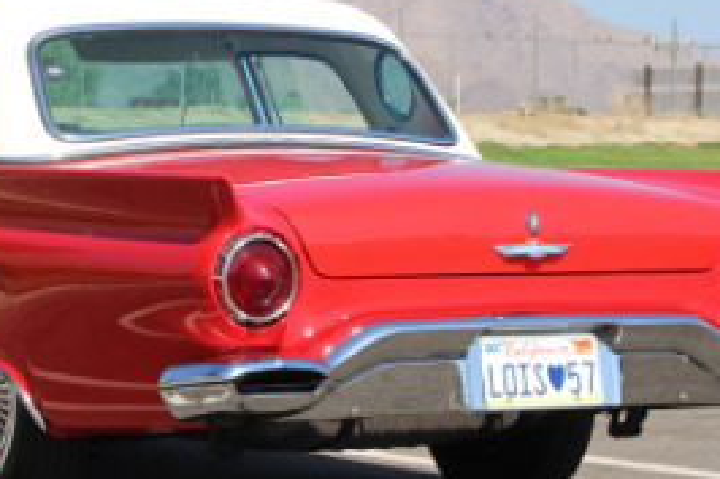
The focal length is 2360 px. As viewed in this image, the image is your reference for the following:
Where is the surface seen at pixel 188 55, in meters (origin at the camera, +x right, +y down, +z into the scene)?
(-0.59, -0.63, 8.02)

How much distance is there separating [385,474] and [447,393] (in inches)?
96.3

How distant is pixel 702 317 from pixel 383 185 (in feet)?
3.42

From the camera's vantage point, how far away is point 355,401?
21.0ft

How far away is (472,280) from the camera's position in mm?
6654

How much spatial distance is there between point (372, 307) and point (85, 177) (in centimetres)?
90

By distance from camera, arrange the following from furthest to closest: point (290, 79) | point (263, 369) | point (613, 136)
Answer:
point (613, 136) → point (290, 79) → point (263, 369)

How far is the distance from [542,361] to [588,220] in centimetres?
45

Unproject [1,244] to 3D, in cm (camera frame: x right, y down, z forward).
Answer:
(-107, 2, 701)

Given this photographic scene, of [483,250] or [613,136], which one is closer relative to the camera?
[483,250]

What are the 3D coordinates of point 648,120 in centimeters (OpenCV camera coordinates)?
(573, -237, 4737)

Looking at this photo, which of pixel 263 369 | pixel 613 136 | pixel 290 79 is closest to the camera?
pixel 263 369

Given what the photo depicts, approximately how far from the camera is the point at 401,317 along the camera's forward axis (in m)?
6.52

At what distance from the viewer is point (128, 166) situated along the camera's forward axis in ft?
24.2

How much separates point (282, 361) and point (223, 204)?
17.7 inches

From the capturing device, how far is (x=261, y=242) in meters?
6.34

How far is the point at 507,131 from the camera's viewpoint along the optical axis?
144ft

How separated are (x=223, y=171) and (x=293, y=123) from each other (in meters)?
1.02

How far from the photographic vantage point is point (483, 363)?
659cm

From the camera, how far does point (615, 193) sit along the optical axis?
23.1 feet

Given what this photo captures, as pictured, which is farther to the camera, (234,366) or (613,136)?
(613,136)

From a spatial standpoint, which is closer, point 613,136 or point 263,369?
point 263,369

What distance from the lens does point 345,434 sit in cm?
655
